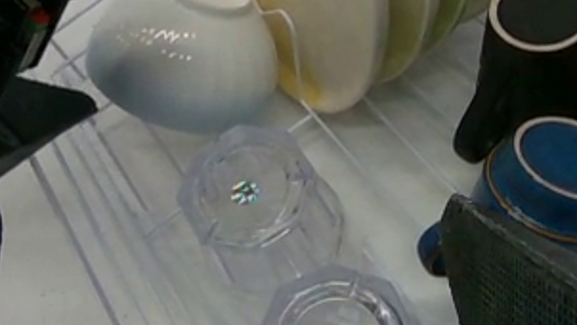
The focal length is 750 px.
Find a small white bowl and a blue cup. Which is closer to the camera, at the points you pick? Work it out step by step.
Small white bowl: at (182, 56), depth: about 41.8 cm
Blue cup: at (556, 176), depth: about 32.3 cm
Comparison: 32.3 < 41.8
Closer to the camera: blue cup
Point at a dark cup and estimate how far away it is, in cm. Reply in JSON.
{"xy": [543, 52], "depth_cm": 35.7}
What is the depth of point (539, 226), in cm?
32.5
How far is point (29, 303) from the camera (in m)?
0.499
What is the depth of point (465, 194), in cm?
43.1
